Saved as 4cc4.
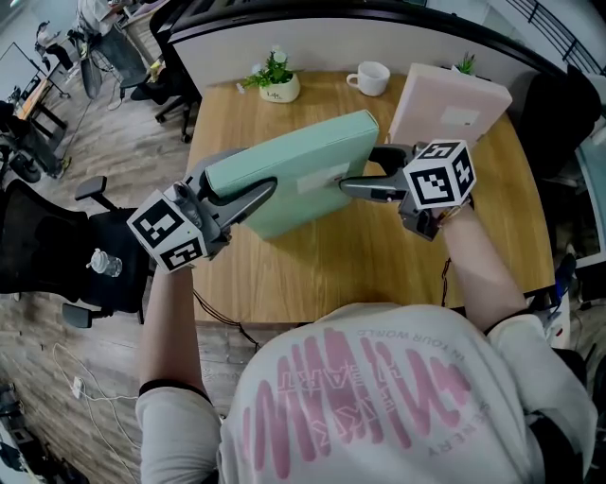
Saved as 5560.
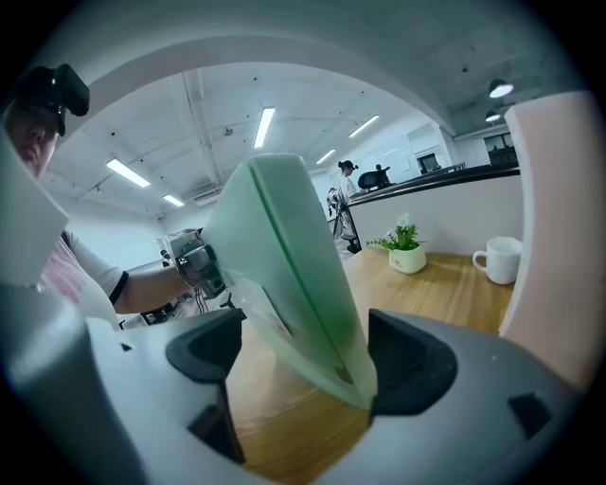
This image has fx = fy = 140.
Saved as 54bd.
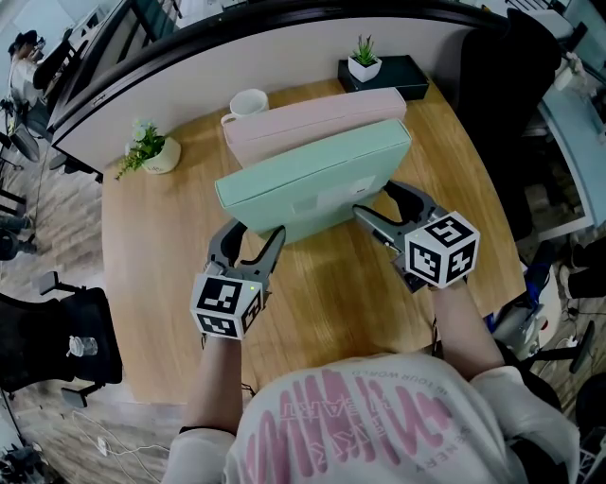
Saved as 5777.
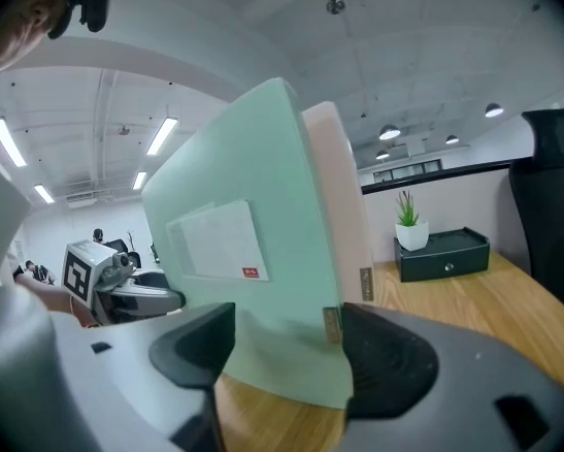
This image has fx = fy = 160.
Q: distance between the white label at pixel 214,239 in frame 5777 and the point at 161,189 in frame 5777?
0.08 meters

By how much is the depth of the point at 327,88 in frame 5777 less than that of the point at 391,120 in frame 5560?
0.67 meters

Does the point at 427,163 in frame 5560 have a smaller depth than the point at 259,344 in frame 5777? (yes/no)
no

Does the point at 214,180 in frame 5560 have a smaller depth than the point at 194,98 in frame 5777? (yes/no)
no

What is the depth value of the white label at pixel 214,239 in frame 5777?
0.11 meters

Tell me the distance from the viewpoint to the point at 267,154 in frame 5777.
0.08 meters

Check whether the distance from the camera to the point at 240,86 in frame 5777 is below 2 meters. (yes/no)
yes

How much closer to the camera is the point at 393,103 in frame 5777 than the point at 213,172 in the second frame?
0.99 meters

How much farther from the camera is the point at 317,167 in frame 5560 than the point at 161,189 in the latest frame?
5.32 meters

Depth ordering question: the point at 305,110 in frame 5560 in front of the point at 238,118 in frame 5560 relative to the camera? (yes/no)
no

